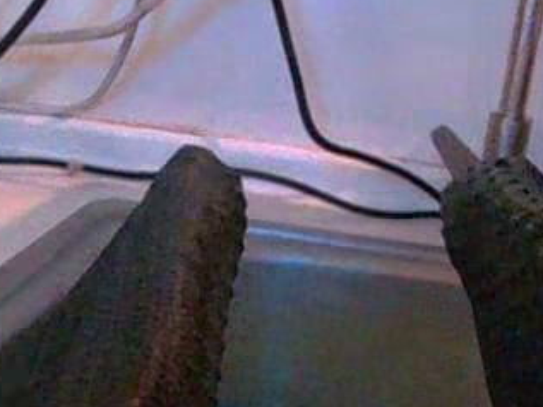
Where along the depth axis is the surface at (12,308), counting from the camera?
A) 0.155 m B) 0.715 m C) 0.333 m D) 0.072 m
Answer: C) 0.333 m
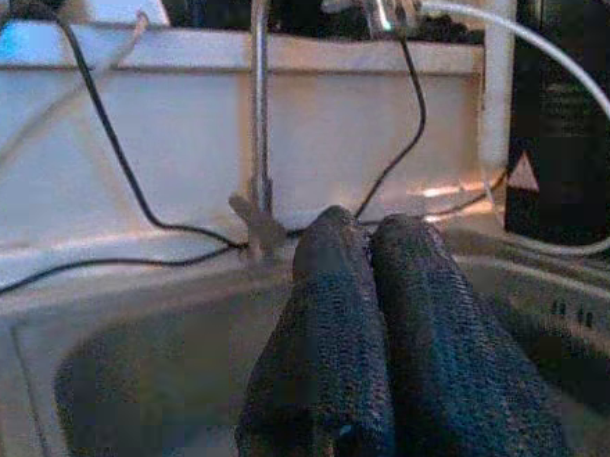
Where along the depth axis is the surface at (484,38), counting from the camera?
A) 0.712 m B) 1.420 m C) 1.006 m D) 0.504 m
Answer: A) 0.712 m
